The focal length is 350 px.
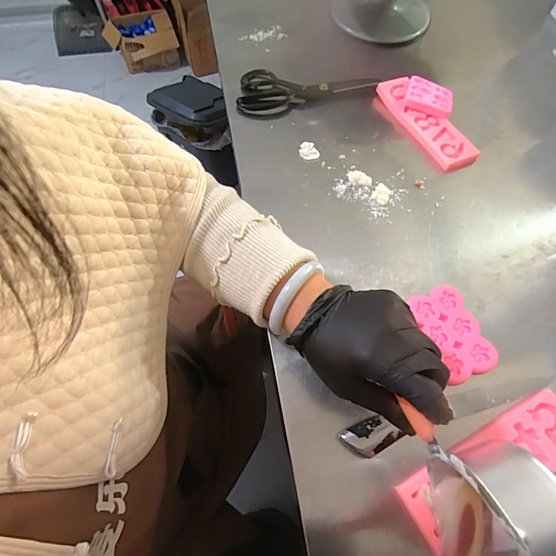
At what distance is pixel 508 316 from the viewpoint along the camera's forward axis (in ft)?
1.243

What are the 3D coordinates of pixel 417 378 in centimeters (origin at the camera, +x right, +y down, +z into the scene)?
(9.4, 6.8, 23.5)

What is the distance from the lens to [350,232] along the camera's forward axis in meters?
0.420

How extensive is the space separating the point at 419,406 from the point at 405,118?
1.397ft

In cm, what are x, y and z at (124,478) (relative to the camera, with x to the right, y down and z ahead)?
(-13.2, 17.3, 30.1)

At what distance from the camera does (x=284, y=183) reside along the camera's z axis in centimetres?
44.7

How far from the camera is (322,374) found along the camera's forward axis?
11.47 inches

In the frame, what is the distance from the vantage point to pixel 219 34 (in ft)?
1.980

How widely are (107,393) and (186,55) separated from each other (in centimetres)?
177.9

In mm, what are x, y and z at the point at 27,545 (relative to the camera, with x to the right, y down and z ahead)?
(-148, 158, 207)

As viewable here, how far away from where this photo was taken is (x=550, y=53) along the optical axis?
0.585 meters

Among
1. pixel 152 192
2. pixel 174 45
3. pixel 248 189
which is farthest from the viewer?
pixel 174 45

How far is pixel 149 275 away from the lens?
348 millimetres

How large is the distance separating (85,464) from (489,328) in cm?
39.5

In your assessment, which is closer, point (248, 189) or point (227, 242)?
point (227, 242)

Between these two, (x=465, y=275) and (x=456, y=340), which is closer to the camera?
(x=456, y=340)

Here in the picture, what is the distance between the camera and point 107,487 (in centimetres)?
28.6

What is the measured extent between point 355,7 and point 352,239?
19.55 inches

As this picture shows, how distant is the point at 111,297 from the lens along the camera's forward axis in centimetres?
31.0

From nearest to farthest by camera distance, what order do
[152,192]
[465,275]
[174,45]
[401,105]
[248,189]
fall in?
[152,192], [465,275], [248,189], [401,105], [174,45]

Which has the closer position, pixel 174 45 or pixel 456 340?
pixel 456 340

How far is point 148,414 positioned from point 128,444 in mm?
28

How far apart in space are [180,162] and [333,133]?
24.7 cm
